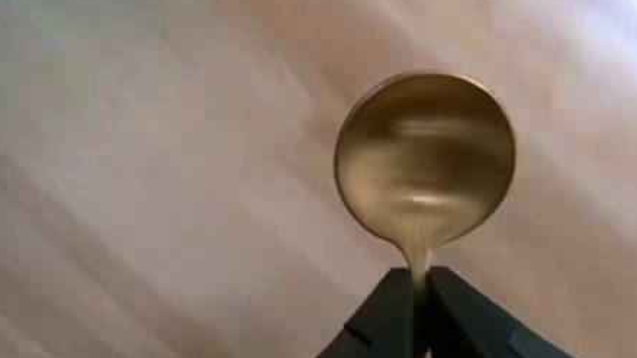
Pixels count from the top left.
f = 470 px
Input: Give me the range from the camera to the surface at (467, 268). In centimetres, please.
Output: 14.5
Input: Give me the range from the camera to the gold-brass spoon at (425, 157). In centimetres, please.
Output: 10.6
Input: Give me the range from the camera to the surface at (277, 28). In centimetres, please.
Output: 16.5
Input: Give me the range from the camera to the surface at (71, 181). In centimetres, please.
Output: 15.0
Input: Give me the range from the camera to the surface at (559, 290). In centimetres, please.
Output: 14.3
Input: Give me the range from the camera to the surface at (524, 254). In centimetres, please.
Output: 14.6
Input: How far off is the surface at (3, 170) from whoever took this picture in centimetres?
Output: 15.0
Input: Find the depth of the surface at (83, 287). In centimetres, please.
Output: 14.2
